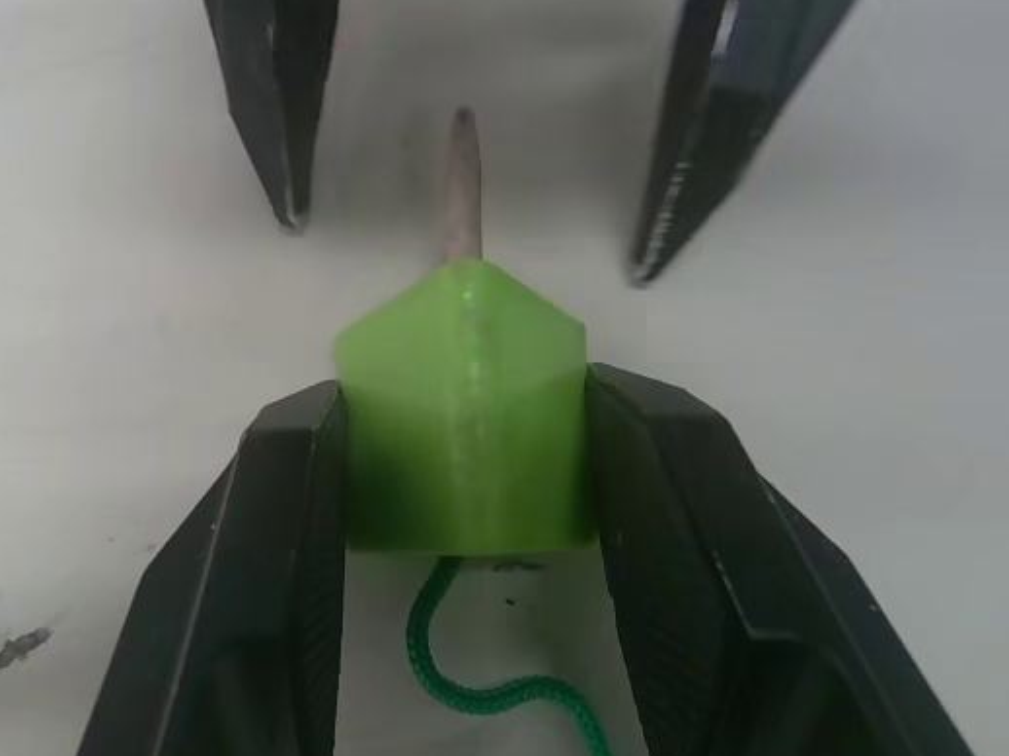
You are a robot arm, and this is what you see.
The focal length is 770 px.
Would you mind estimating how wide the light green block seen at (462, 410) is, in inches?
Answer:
1.1
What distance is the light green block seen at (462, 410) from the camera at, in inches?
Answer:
3.2
